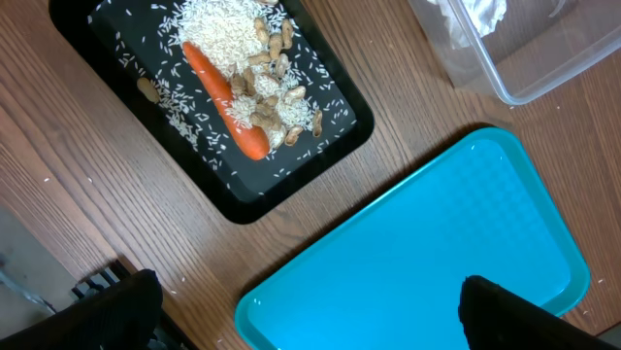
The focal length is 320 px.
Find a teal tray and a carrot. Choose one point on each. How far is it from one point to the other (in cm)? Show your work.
Teal tray: pixel (467, 222), depth ≈ 39.9 cm
Carrot: pixel (250, 139), depth ≈ 32.3 cm
Difference across the image ≈ 27.7 cm
Depth difference = 39.9 − 32.3 = 7.6 cm
Distance = √(difference across the image² + depth difference²) = √(27.7² + 7.6²) = 28.7 cm
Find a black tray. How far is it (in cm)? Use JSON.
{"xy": [246, 185], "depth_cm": 36.3}
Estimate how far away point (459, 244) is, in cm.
40.7
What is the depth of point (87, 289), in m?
0.36
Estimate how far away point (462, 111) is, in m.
0.36
